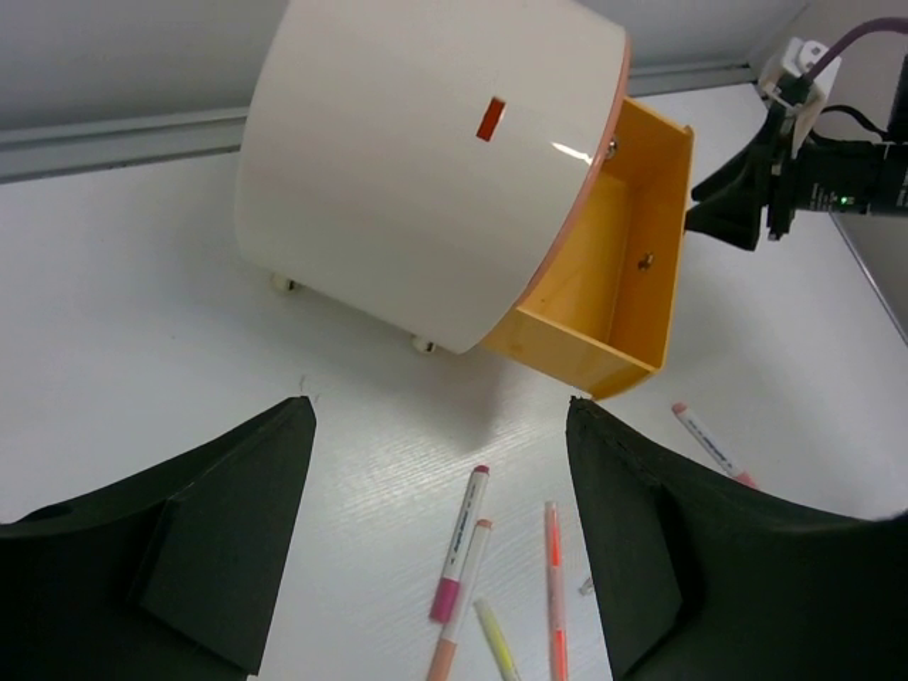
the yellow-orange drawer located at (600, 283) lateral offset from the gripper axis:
4.8 in to the right
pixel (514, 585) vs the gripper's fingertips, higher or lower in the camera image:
lower
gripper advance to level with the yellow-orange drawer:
9.5 in
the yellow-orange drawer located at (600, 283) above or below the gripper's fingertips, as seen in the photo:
above
